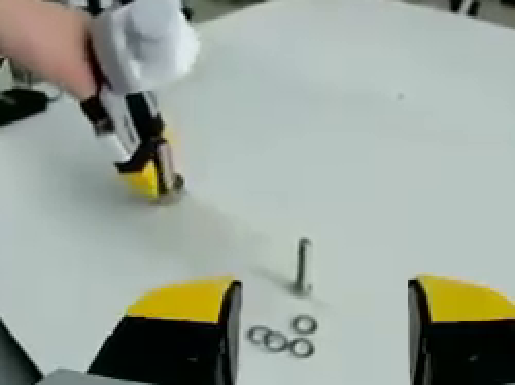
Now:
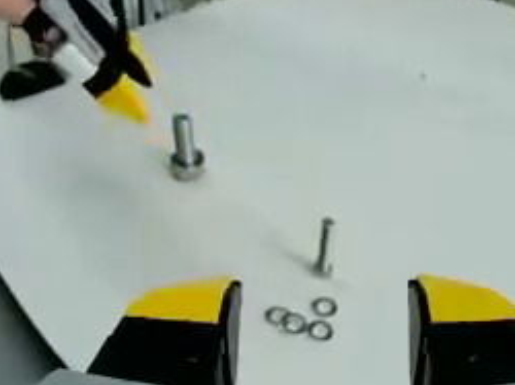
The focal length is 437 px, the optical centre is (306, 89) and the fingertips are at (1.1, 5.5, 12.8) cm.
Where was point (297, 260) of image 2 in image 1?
[276, 280]
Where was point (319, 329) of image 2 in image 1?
[300, 347]
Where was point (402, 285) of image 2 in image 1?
[401, 287]
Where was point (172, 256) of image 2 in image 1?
[154, 275]
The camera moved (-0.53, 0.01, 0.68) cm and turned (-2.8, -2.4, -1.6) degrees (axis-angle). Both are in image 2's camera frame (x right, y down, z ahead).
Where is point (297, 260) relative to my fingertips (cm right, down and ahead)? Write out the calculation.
Same point in image 1: (276, 280)
Lens distortion: too large to triangulate
Depth by eye ≈ 33.0 cm
Right of the camera ≈ -0.7 cm
Down from the camera ≈ 13.7 cm
From the fingertips = (right, down, depth) - fingertips = (-0.7, 13.7, 33.0) - (1.1, 5.5, 12.8) = (-1.8, 8.2, 20.2) cm
Between the fingers? no
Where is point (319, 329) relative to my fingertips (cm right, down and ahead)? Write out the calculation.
Same point in image 1: (300, 347)
Lens distortion: too large to triangulate
Depth by eye ≈ 27.3 cm
Right of the camera ≈ 0.9 cm
Down from the camera ≈ 16.9 cm
From the fingertips = (right, down, depth) - fingertips = (0.9, 16.9, 27.3) - (1.1, 5.5, 12.8) = (-0.2, 11.4, 14.5) cm
Between the fingers? no
